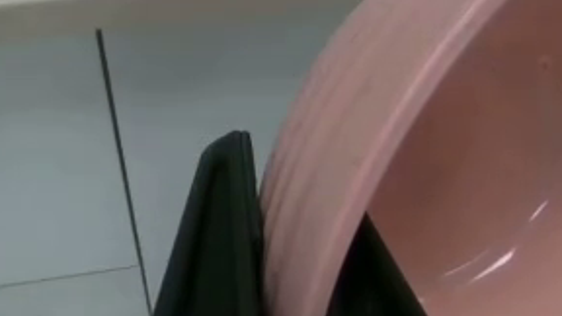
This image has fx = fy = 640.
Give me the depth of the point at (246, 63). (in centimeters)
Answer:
Around 28.1 centimeters
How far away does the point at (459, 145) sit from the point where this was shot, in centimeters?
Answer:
Around 15.1 centimeters
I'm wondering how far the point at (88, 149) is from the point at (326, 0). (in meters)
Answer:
Around 0.132 meters
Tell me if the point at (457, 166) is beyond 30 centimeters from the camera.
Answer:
No
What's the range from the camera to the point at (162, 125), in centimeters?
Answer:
Around 30.0 centimeters
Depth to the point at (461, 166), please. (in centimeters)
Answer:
Around 15.3 centimeters
